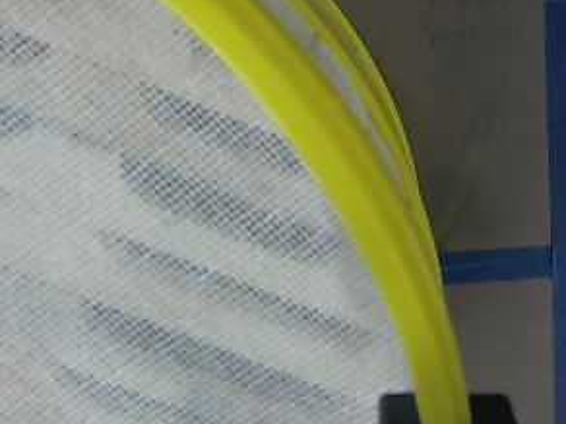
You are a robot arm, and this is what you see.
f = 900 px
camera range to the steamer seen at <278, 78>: 11.2 cm
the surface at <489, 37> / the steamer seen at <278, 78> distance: 14.7 cm
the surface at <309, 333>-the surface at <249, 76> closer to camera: the surface at <249, 76>
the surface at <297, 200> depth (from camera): 14.9 cm
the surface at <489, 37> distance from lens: 24.3 cm
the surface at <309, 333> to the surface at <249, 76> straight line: 6.1 cm
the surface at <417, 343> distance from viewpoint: 12.9 cm
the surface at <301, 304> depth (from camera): 15.6 cm
